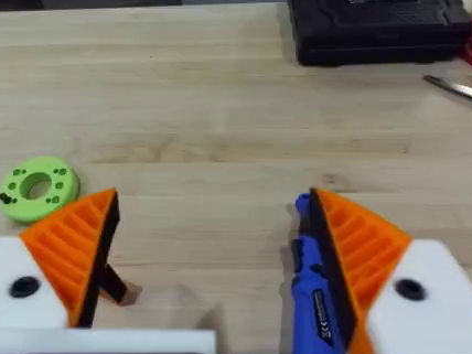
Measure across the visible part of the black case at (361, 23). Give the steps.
True size ≈ 23.0 cm
Opposite edges: (292, 23), (470, 23)
Size in the image = 470 − 292 = 178 px
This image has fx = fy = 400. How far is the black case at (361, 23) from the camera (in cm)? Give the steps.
Depth = focal length × true size / size in the image = 400 × 23.0 / 178 = 51.7 cm
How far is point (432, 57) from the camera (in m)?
0.568
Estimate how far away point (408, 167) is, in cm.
48.9
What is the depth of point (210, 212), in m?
0.472
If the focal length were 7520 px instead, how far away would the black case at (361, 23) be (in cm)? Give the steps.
Depth = focal length × true size / size in the image = 7520 × 23.0 / 178 = 971.7 cm
